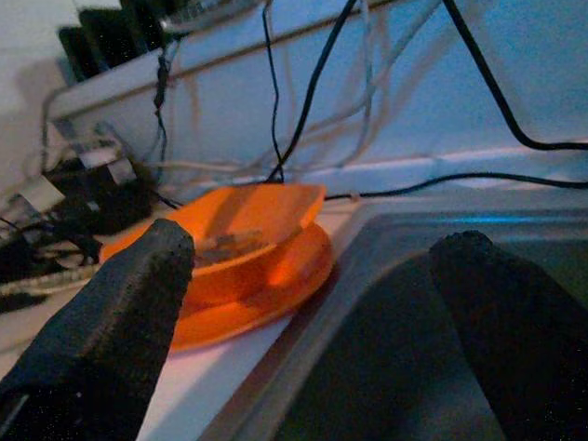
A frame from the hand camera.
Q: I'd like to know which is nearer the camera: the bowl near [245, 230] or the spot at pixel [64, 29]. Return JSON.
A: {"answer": "bowl near [245, 230]"}
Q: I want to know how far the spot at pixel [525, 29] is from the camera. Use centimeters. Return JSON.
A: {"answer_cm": 30.0}
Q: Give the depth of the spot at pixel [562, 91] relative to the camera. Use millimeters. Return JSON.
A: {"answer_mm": 312}
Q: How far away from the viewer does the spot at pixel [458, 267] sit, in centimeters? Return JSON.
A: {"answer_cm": 9.0}
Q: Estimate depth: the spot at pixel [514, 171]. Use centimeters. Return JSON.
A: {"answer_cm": 35.3}
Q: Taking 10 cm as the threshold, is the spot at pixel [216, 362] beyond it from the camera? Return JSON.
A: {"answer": true}
